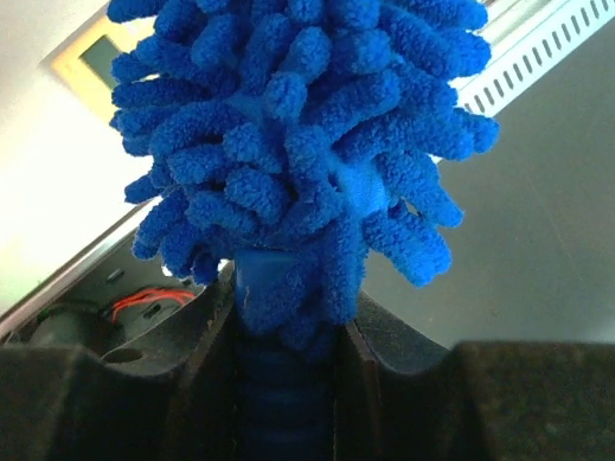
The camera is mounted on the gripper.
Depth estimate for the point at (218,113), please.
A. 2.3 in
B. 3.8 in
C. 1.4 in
B

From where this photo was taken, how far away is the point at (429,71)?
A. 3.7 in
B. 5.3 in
A

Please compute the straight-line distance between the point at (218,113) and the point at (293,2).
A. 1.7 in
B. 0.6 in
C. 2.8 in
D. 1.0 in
D

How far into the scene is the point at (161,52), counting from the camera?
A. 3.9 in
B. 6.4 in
A

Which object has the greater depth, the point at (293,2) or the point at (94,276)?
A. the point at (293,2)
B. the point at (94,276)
B

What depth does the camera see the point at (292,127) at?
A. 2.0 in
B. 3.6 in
B

